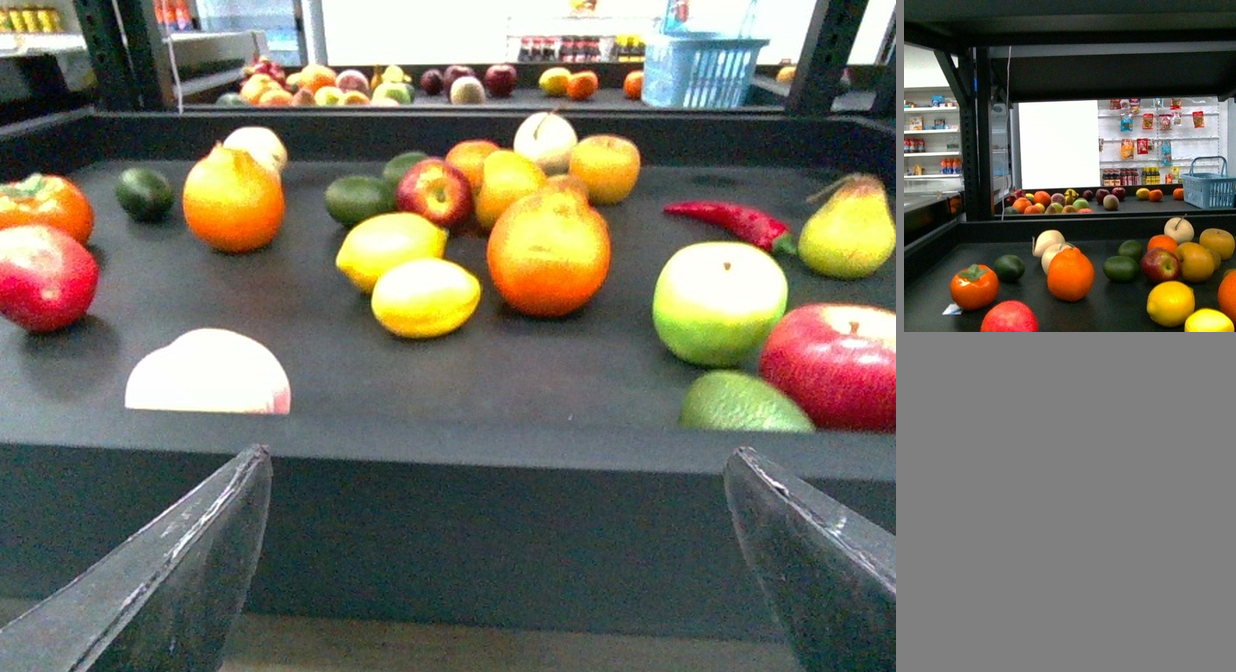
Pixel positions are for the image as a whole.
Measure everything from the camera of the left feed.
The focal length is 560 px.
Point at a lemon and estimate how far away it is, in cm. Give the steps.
Location: (427, 297)
Endpoints: (371, 299), (481, 299)
Size in pixels = 481 - 371 = 110 px
True size: about 8.1 cm
Distance = focal length * true size / size in pixels = 560 * 8.1 / 110 = 41.2 cm
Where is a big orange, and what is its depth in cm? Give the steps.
Location: (546, 253)
Endpoints: (504, 299), (593, 209)
Size in pixels = sqrt((593 - 504)^2 + (299 - 209)^2) = 127 px
True size: about 9.6 cm
Distance = focal length * true size / size in pixels = 560 * 9.6 / 127 = 42.3 cm
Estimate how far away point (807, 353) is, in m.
0.29
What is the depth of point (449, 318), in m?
0.40
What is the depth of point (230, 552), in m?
0.08
